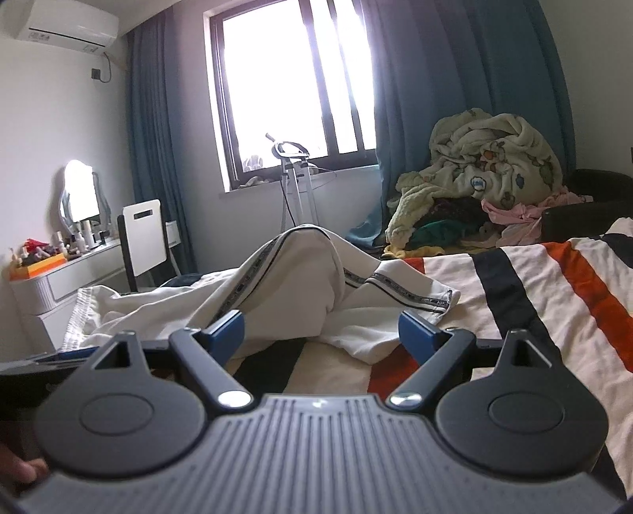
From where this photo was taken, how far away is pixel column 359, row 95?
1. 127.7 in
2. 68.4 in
2
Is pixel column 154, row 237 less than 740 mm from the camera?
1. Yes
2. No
2
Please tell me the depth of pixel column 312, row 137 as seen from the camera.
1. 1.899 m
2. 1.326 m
1
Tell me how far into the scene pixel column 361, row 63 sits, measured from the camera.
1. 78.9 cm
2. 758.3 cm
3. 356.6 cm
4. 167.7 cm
4
